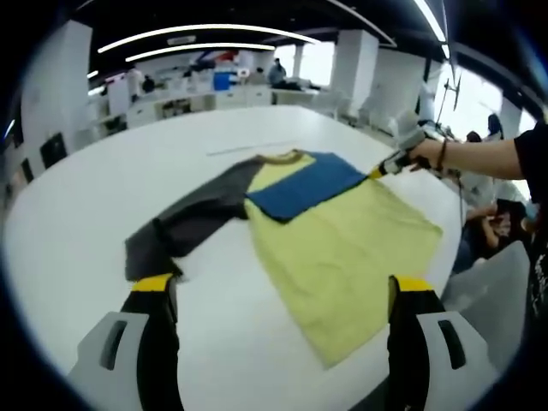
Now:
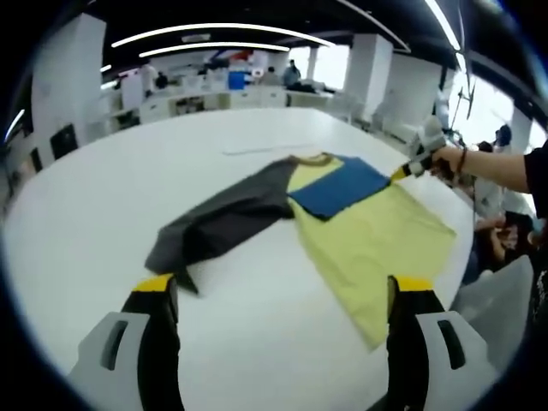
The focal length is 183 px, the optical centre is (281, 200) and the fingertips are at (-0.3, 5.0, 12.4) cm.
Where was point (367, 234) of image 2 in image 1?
[333, 236]
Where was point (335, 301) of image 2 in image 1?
[287, 314]
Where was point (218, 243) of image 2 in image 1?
[182, 245]
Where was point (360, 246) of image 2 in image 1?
[324, 249]
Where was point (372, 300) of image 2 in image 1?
[330, 311]
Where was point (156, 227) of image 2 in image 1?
[132, 229]
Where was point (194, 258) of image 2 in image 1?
[164, 260]
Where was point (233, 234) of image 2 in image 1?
[195, 235]
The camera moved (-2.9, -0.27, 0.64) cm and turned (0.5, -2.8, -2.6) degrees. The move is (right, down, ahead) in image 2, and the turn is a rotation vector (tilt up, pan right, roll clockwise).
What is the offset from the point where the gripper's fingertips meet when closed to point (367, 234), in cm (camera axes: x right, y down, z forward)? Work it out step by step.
Same point in image 1: (333, 236)
Lens distortion: too large to triangulate
Estimated depth: about 28.0 cm
Right of the camera: about 14.6 cm
Down from the camera: about 5.6 cm
From the fingertips = (right, down, depth) - fingertips = (14.6, 5.6, 28.0) - (-0.3, 5.0, 12.4) = (14.9, 0.6, 15.6) cm
Between the fingers? no
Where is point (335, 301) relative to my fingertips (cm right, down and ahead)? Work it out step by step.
Same point in image 1: (287, 314)
Lens distortion: too large to triangulate
Estimated depth: about 18.9 cm
Right of the camera: about 6.5 cm
Down from the camera: about 12.2 cm
From the fingertips = (right, down, depth) - fingertips = (6.5, 12.2, 18.9) - (-0.3, 5.0, 12.4) = (6.8, 7.2, 6.5) cm
Between the fingers? no
